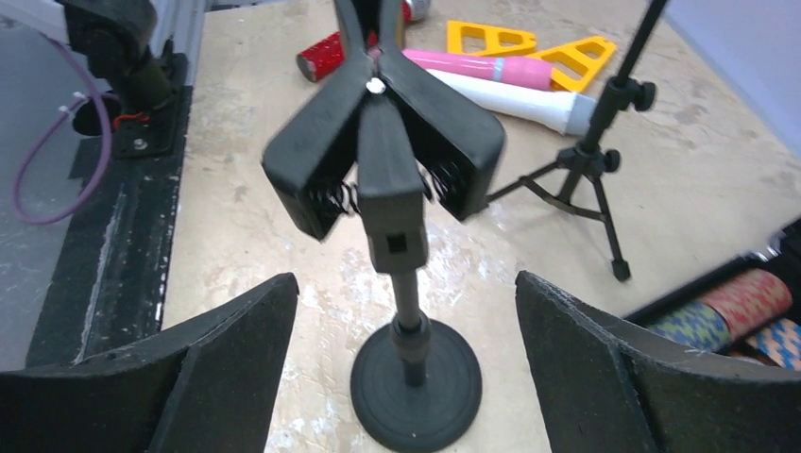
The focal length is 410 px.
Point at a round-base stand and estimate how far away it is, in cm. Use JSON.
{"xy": [416, 419], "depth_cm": 32.1}
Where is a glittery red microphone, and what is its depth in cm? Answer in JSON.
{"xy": [321, 58], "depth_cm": 54.1}
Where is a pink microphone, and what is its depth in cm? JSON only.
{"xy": [521, 71], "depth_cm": 50.3}
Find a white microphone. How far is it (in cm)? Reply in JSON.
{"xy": [557, 109], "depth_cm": 46.5}
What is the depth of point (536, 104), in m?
0.48
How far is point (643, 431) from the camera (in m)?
0.07
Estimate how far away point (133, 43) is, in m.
0.44
